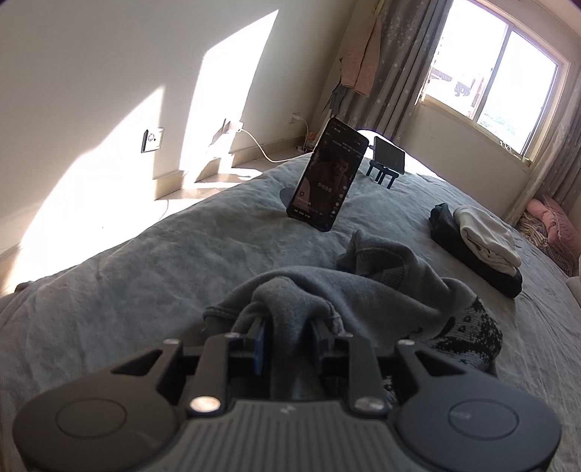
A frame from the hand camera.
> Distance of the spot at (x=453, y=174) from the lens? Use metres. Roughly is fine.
2.2
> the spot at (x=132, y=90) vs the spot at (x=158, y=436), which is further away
spot at (x=132, y=90)
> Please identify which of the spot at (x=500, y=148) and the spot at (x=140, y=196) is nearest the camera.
spot at (x=140, y=196)
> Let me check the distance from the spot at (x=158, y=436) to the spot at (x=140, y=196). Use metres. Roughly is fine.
1.2
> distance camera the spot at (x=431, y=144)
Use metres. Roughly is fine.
2.2
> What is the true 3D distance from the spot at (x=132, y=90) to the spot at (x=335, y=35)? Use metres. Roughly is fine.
1.9
